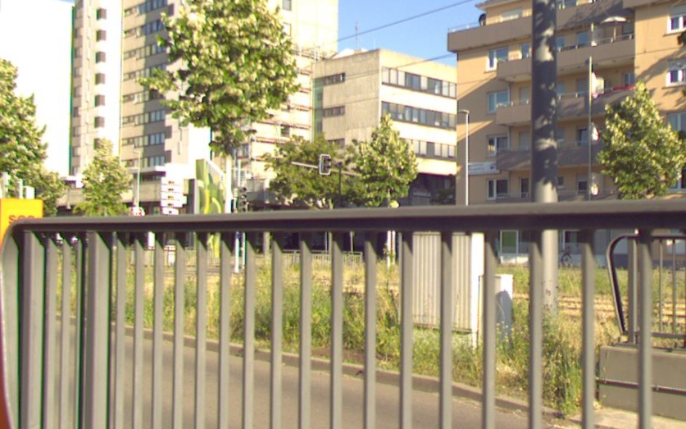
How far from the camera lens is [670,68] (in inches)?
1641

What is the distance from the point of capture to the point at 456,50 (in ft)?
177

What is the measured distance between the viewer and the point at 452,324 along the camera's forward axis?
896cm

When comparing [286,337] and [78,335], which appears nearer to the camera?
[286,337]

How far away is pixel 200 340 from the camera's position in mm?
10766

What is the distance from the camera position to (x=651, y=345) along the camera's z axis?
29.7 feet

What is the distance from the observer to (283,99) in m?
15.2

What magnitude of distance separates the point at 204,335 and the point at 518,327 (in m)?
4.40

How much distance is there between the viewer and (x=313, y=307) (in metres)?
10.1

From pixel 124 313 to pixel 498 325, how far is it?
6511 millimetres

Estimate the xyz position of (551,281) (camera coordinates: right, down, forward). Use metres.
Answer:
(2.56, 0.80, 9.74)

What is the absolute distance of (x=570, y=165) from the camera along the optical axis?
45.9 meters

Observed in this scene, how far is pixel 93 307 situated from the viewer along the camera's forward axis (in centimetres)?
1308

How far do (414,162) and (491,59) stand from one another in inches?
918

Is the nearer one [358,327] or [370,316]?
[358,327]

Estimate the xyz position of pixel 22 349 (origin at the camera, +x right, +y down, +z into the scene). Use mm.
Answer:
(-4012, 1668, 10838)

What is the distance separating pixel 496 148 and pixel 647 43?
1252 cm

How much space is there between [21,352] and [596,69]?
4121 cm

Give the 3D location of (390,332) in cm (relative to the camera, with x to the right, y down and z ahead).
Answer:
(60, 138, 985)

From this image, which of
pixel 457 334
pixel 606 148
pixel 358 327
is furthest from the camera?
pixel 606 148

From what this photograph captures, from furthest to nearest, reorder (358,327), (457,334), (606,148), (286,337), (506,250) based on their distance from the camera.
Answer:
(506,250)
(606,148)
(286,337)
(358,327)
(457,334)

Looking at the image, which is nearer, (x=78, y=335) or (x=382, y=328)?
(x=382, y=328)

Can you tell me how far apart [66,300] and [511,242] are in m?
39.1
